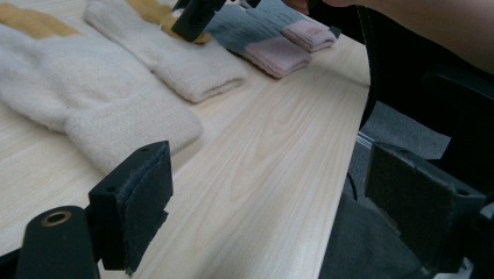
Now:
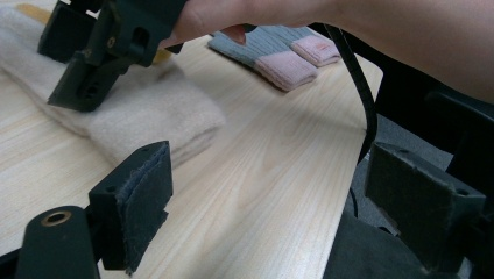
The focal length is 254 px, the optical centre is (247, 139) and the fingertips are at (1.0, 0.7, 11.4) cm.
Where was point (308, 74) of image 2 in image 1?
[300, 60]
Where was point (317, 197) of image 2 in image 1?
[313, 185]
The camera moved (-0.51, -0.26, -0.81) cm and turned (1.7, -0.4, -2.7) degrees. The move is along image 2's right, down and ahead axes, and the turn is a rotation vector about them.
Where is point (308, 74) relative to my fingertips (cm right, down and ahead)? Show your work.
Match in image 1: (300, 60)
Lens distortion: small
With the camera's turn undone = (300, 60) rotated by (-1.7, 0.4, 2.7) degrees = (305, 71)
Parallax in x = 305 - 308 = -3 px, too small to triangulate
Depth by eye ≈ 30.3 cm
Right of the camera = (x - centre x) · depth / focal length = (308 - 247) · 30.3 / 254 = 7.3 cm
Down from the camera = (y - centre y) · depth / focal length = (74 - 139) · 30.3 / 254 = -7.8 cm
Offset = (right, down, depth) - fingertips = (7.3, -7.8, 30.3) - (1.0, 0.7, 11.4) = (6.3, -8.5, 18.9) cm
If I closed now, would that point be between the fingertips? no
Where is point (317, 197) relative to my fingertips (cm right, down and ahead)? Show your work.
Match in image 1: (313, 185)
Lens distortion: small
With the camera's turn undone = (313, 185) rotated by (-1.7, 0.4, 2.7) degrees = (313, 196)
Parallax in x = 313 - 317 = -4 px, too small to triangulate
Depth by eye ≈ 20.0 cm
Right of the camera = (x - centre x) · depth / focal length = (317 - 247) · 20.0 / 254 = 5.5 cm
Down from the camera = (y - centre y) · depth / focal length = (197 - 139) · 20.0 / 254 = 4.6 cm
Offset = (right, down, depth) - fingertips = (5.5, 4.6, 20.0) - (1.0, 0.7, 11.4) = (4.5, 3.9, 8.6) cm
If I closed now, would that point be between the fingertips? no
